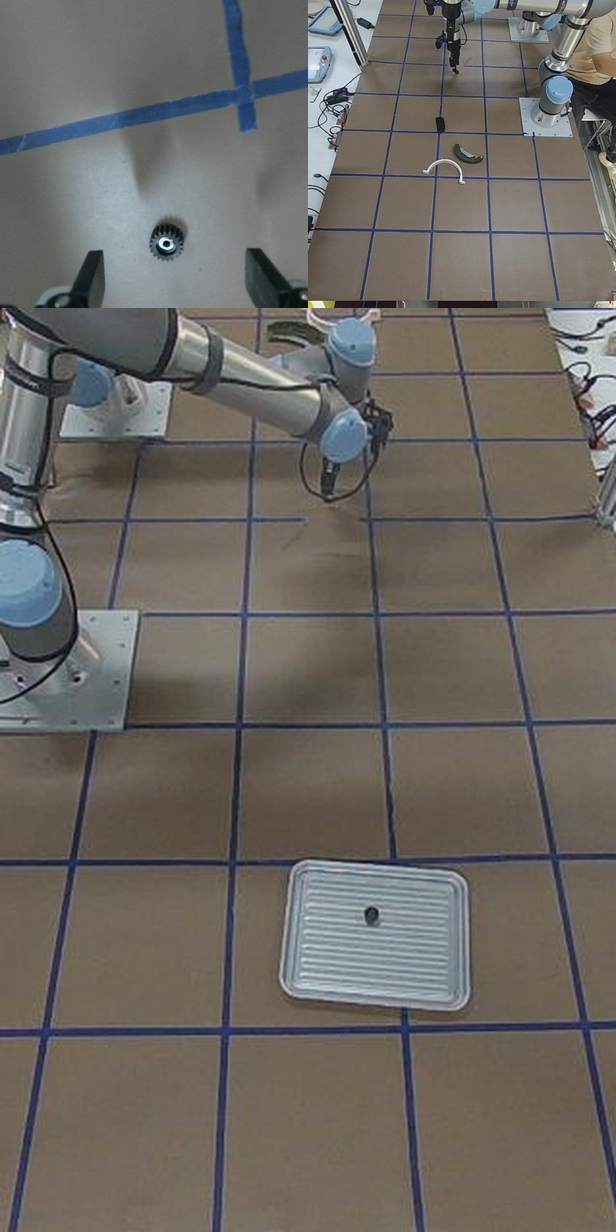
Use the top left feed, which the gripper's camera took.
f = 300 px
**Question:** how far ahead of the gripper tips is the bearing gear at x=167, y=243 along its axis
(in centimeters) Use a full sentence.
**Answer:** The forward distance from the fingertips along the approach axis to the bearing gear at x=167, y=243 is 3cm.

